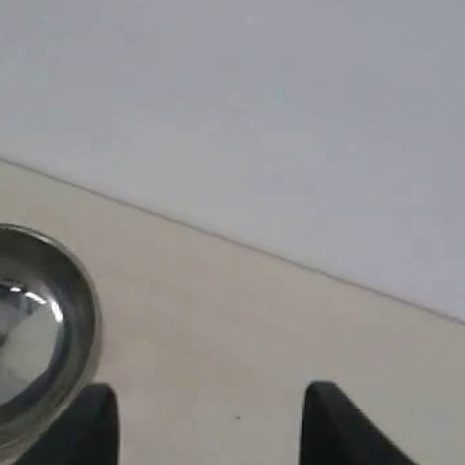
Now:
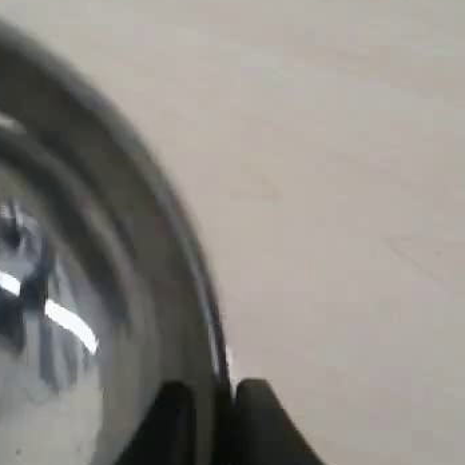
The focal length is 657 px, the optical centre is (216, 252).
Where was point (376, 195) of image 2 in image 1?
[151, 346]
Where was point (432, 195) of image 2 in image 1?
[175, 347]
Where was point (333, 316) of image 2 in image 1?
[127, 400]
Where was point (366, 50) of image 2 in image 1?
[153, 278]
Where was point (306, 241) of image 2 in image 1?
[118, 366]
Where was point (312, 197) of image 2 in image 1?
[122, 346]
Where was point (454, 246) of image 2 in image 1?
[183, 369]
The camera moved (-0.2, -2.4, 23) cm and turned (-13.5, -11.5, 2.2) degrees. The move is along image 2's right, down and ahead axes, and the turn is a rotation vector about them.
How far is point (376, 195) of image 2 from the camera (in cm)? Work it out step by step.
In image 1: (151, 346)
Lens distortion: small
Without the rotation = (151, 346) rotated by (13.5, 11.5, -2.2) degrees = (285, 190)
Parallax in x = 285 − 376 = -91 px
Pixels from centre = 285 − 216 = 69 px
Depth = (focal length × move right − pixels from centre × move ahead) ÷ parallax = (657 × (-0.2) − 69 × 23) ÷ (-91) = (-131.4 − 1587) ÷ (-91) = -1718.4 ÷ (-91) = 18.9 cm
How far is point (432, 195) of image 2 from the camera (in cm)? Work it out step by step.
In image 1: (175, 347)
Lens distortion: small
Without the rotation = (175, 347) rotated by (13.5, 11.5, -2.2) degrees = (309, 190)
Parallax in x = 309 − 432 = -123 px
Pixels from centre = 309 − 216 = 93 px
Depth = (focal length × move right − pixels from centre × move ahead) ÷ parallax = (657 × (-0.2) − 93 × 23) ÷ (-123) = (-131.4 − 2139) ÷ (-123) = -2270.4 ÷ (-123) = 18.5 cm
